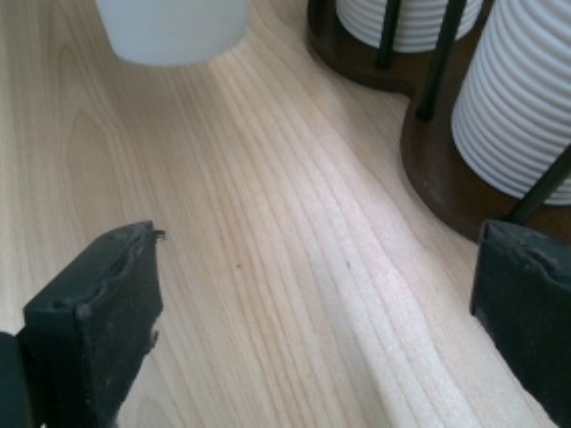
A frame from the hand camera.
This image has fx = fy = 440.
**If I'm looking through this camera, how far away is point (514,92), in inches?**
6.0 inches.

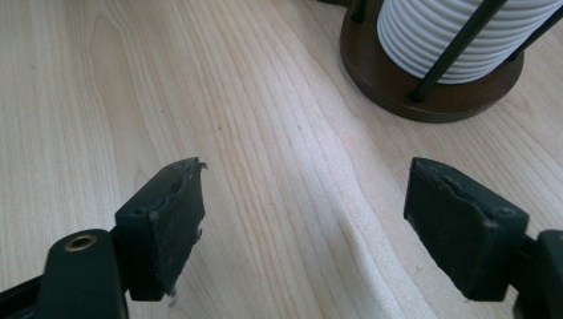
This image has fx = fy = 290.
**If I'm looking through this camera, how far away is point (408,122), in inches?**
6.6 inches.

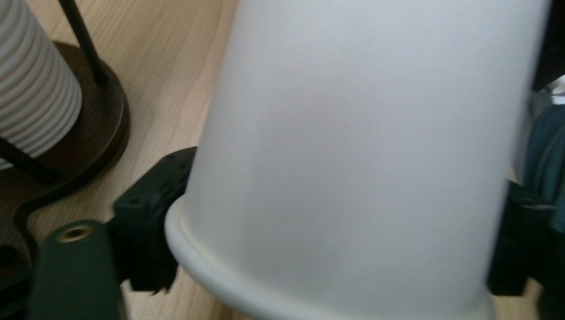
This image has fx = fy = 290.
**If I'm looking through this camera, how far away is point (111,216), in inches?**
5.8 inches.

